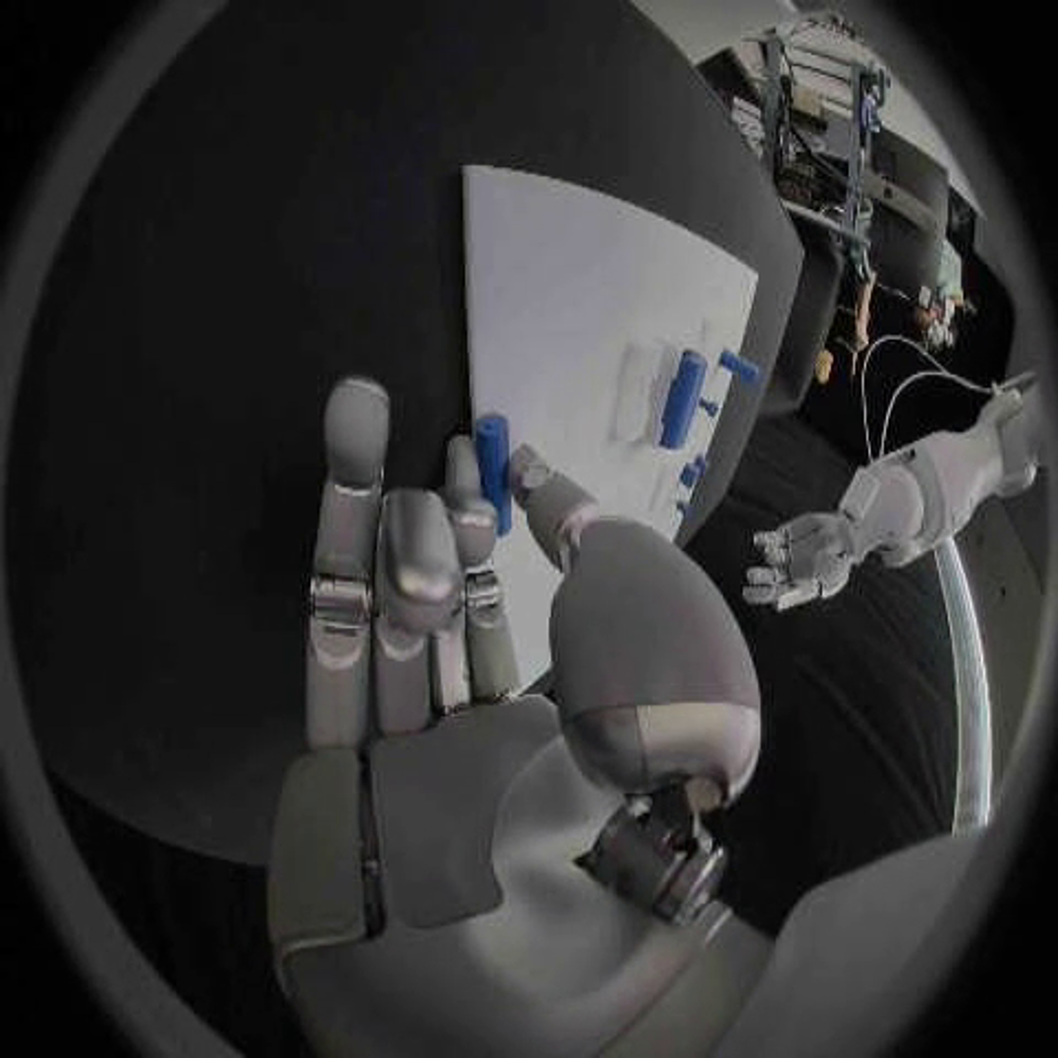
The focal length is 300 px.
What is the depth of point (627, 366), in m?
0.171
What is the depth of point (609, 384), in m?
0.169
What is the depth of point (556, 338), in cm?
12.9
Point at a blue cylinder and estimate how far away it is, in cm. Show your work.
Position in the image: (684, 391)
Edge pixels: (667, 448), (697, 354)
Size in pixels = √((697 - 667)² + (448 - 354)²) = 99 px
True size ≈ 6.0 cm
Depth = focal length · true size / size in pixels = 300 · 6.0 / 99 = 18.2 cm
